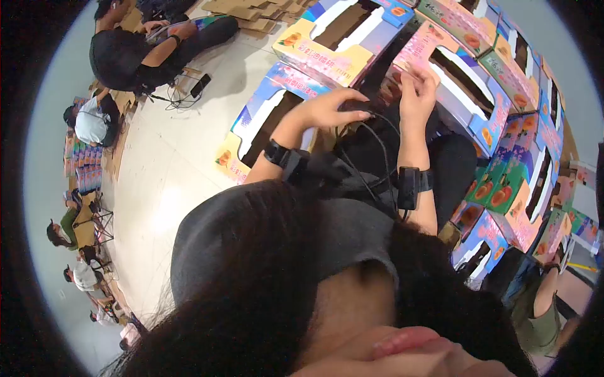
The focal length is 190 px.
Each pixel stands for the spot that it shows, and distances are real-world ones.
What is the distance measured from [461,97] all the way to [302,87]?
0.46 meters

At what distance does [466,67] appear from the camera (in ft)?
1.16

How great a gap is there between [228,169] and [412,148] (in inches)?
20.37

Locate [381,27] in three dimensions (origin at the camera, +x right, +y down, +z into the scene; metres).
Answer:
(0.178, -0.445, 0.379)

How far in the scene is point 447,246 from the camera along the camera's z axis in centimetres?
42.9

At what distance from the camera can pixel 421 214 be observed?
0.30 metres

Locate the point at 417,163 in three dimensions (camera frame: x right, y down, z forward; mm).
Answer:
(171, -40, 297)

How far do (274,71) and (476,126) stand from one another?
2.027 ft

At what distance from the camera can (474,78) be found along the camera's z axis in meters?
0.35

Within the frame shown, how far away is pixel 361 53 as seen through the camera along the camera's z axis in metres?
0.40

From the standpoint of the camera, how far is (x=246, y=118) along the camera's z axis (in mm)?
545

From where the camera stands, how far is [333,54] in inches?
15.97

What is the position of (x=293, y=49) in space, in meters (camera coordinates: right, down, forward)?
(-0.064, -0.361, 0.412)

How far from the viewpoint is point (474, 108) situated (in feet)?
1.23

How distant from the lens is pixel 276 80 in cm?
51.3
